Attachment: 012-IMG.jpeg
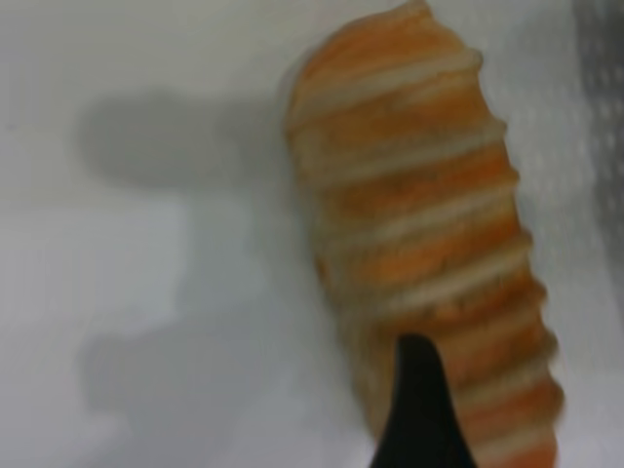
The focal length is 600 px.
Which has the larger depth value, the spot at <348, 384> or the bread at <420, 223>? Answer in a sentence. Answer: The spot at <348, 384> sits farther back.
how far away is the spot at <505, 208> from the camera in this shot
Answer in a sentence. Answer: The depth is 172 mm.
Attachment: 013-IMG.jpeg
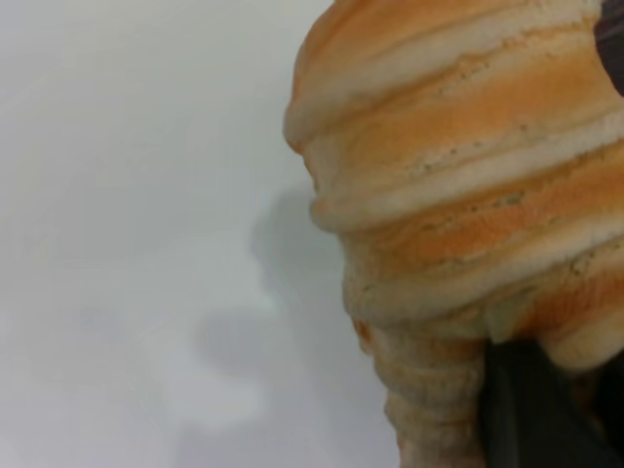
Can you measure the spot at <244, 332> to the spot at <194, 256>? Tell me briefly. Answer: 49 mm
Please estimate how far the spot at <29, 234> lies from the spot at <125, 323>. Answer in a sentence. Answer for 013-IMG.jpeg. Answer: I get 70 mm.
